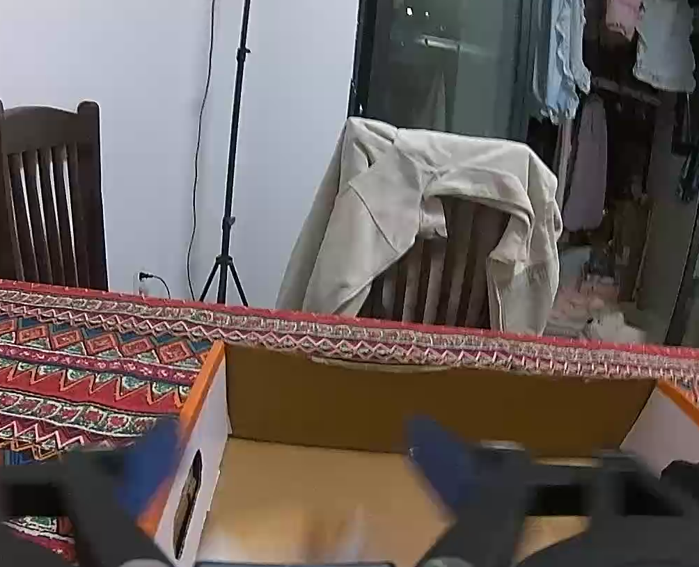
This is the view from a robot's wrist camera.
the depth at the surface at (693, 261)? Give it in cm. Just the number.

212

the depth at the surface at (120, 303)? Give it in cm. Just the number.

53

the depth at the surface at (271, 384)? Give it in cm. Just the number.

32

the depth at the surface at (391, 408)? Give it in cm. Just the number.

34

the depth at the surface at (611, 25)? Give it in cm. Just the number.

217

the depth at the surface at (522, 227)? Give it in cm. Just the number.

109

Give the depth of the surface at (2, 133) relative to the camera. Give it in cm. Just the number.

59

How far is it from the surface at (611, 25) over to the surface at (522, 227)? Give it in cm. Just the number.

188

